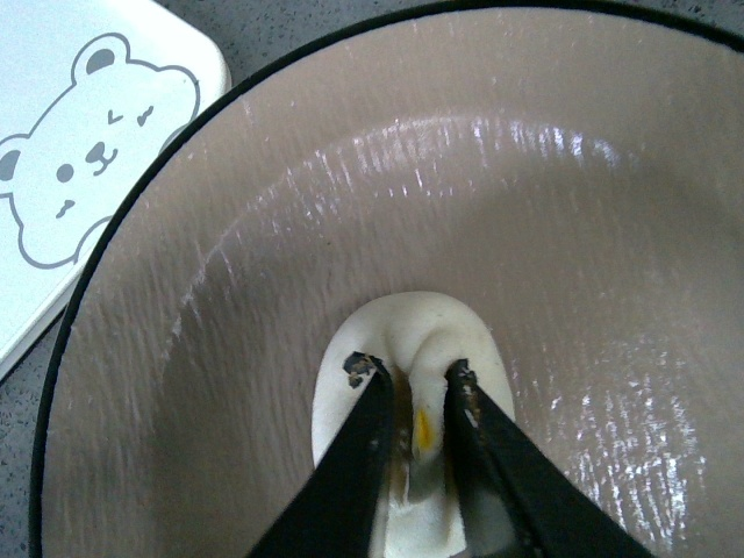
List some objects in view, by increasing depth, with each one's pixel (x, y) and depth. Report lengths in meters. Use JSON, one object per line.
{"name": "beige plate", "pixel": [574, 179], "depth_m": 0.126}
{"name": "white bear board", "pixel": [94, 91], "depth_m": 0.227}

